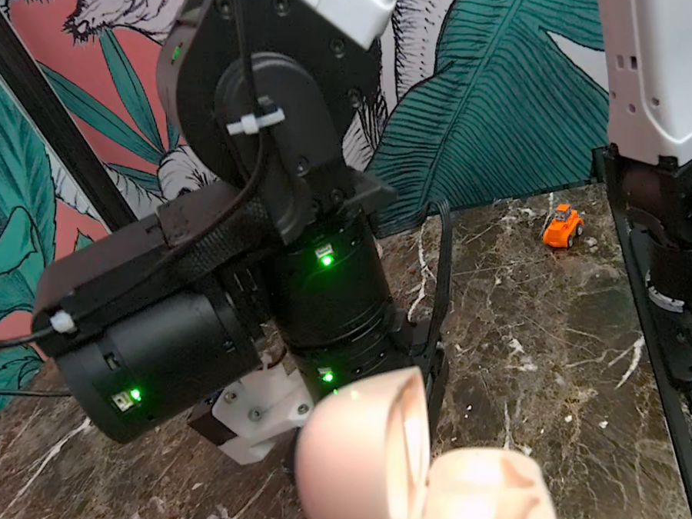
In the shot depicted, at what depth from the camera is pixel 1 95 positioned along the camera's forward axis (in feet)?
2.72

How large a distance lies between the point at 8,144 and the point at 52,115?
0.214 feet

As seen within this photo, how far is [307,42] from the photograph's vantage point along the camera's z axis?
18.9 centimetres

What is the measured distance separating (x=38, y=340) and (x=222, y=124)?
94 mm

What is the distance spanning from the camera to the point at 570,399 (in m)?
0.37

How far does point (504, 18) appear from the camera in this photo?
0.61 meters

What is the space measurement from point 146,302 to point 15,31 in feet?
2.47

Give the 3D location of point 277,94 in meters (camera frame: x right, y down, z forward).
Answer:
(-0.020, -0.050, 0.184)

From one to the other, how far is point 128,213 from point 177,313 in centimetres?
75.8

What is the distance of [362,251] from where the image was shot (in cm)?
23.8

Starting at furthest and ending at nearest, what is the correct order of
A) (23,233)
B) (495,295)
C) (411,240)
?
(23,233)
(411,240)
(495,295)

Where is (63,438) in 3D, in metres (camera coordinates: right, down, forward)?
(-0.270, 0.170, 0.610)

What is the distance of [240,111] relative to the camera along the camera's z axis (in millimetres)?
185

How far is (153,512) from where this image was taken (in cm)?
47.2

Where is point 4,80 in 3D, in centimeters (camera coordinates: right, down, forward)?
(-42.8, -21.9, 83.3)

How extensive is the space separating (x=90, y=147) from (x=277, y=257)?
75.7 cm

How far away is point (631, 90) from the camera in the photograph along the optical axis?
0.30 m

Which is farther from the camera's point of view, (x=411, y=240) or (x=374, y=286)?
(x=411, y=240)

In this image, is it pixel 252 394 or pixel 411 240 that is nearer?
pixel 252 394

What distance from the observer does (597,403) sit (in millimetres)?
360

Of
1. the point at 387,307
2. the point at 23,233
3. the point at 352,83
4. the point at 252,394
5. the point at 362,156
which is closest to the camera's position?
the point at 352,83

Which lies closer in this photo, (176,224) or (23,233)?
(176,224)

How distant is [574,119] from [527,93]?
7.2cm
